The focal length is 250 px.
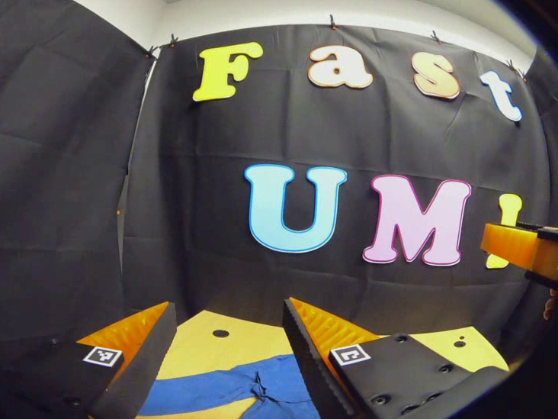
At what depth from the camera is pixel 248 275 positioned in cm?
83.8

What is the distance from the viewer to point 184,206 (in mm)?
876

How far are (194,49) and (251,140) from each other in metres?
0.69

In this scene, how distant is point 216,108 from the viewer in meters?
0.85

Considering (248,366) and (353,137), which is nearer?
(248,366)

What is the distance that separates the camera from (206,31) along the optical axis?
3.051ft

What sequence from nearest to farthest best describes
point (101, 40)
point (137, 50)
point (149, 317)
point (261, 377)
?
point (149, 317)
point (261, 377)
point (101, 40)
point (137, 50)

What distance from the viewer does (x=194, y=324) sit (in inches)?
29.21

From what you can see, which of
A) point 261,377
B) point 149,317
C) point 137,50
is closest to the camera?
point 149,317

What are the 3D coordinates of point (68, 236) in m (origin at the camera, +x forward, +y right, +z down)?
(0.584, -0.691, 0.114)

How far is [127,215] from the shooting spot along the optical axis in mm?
850

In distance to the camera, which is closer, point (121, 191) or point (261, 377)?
point (261, 377)

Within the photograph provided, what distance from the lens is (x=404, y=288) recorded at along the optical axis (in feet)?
2.31

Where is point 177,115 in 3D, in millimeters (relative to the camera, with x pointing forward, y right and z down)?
(890, -410, -453)

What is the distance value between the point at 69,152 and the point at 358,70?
110.6 centimetres

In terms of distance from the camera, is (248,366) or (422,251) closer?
(248,366)

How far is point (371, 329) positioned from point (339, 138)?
75.5 cm

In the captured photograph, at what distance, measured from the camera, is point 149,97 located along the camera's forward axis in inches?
35.32

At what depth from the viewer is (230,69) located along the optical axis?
0.85 meters

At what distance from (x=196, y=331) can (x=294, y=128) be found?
0.85 metres

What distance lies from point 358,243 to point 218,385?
1.982ft

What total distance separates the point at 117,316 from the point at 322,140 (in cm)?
114.0

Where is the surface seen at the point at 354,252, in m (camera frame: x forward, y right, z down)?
(0.754, 0.249, 0.155)
